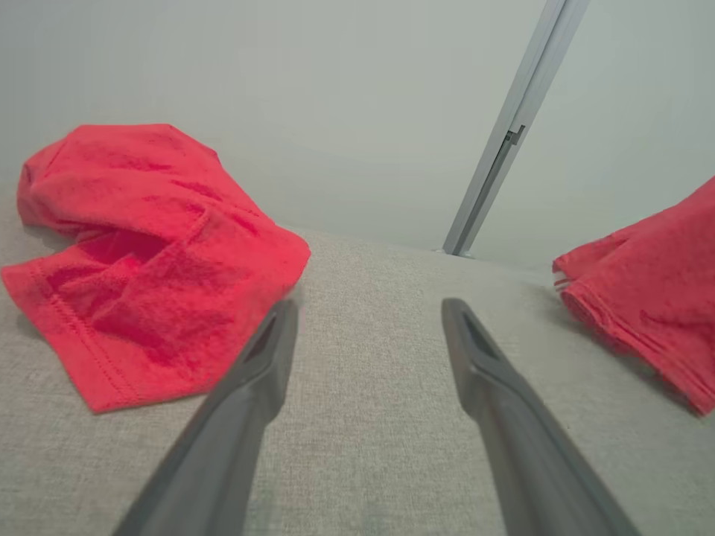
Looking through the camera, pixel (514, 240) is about 0.766 metres away.
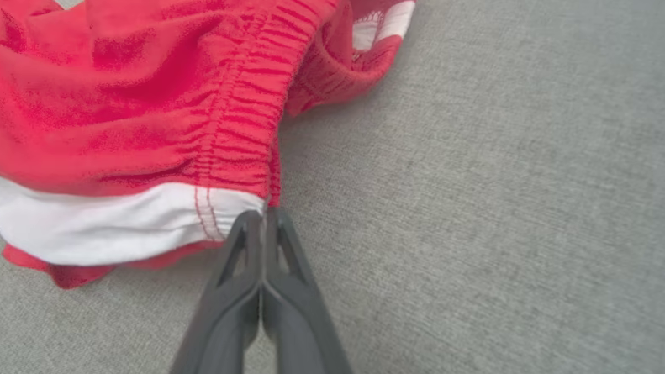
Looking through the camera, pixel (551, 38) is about 0.181 metres away.
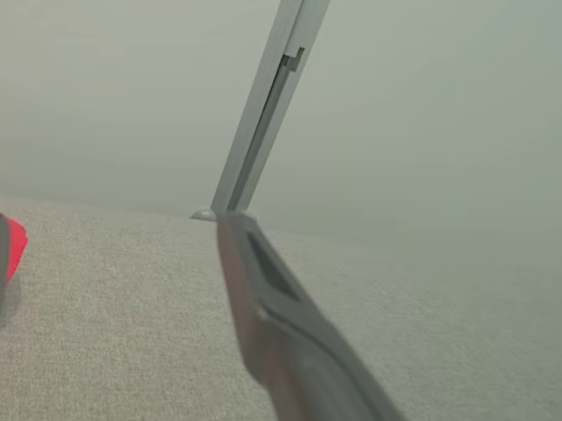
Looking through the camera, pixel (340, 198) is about 0.907 metres away.
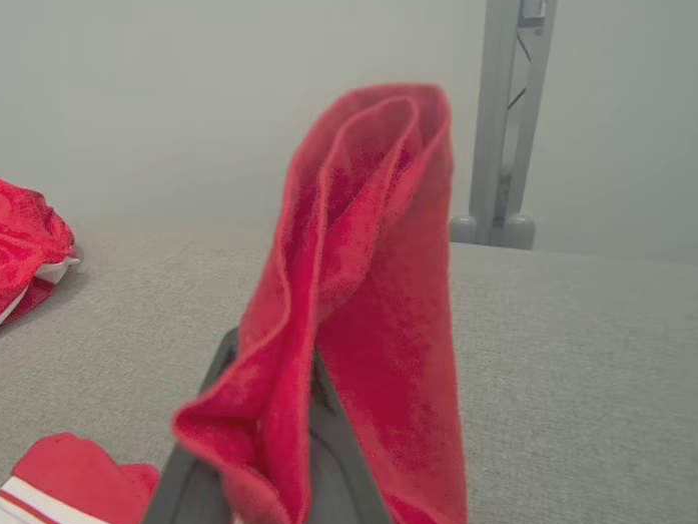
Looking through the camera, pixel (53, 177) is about 0.913 metres away.
